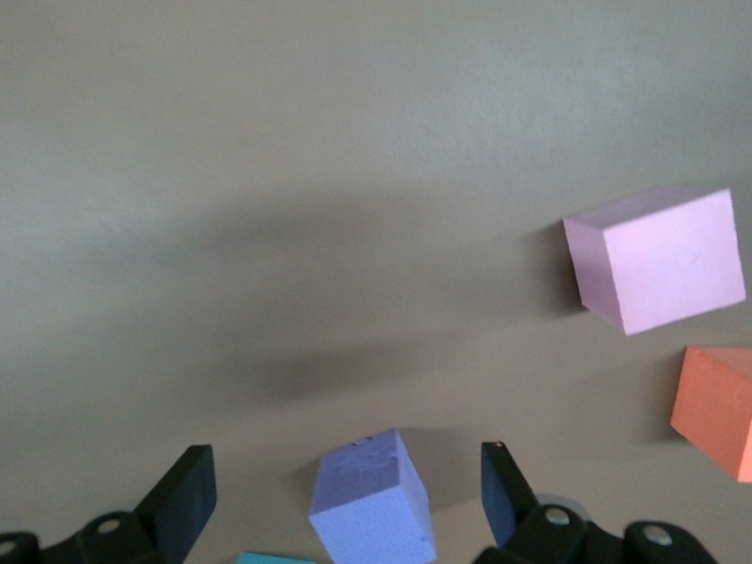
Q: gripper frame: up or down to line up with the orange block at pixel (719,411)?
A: In gripper coordinates, the vertical direction toward the orange block at pixel (719,411) is down.
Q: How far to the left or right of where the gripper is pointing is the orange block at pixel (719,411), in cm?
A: For the orange block at pixel (719,411): 21.6 centimetres right.
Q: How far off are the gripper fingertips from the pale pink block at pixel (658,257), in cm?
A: I estimate 18.2 centimetres.
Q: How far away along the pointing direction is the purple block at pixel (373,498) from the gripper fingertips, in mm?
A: I'd say 93 millimetres.
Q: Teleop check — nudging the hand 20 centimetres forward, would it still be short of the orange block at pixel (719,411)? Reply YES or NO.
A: NO
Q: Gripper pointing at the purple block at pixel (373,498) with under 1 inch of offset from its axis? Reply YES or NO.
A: NO
